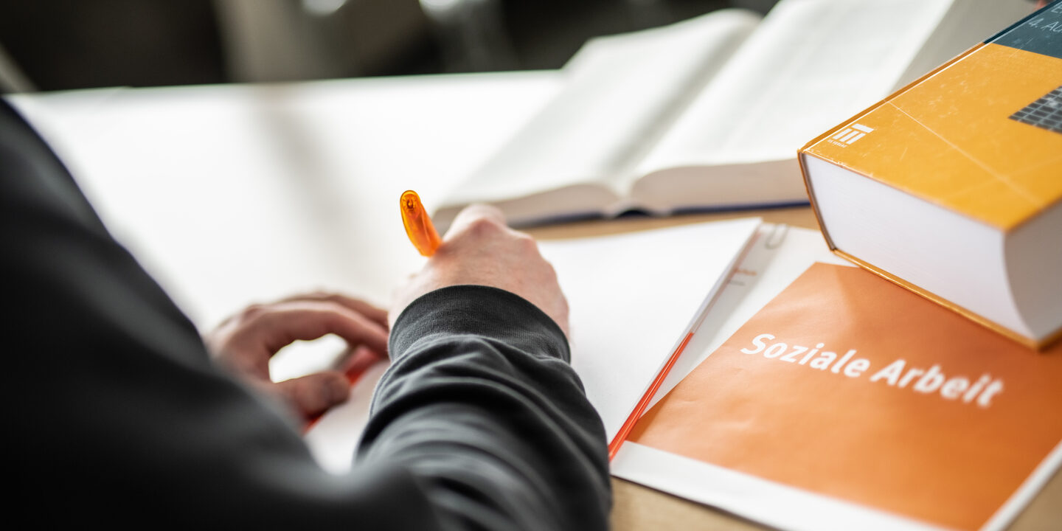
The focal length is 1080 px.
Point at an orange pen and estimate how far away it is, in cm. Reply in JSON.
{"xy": [419, 224], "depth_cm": 63.5}
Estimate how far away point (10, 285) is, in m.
0.374
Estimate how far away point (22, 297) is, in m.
0.374
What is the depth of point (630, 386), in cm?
58.3
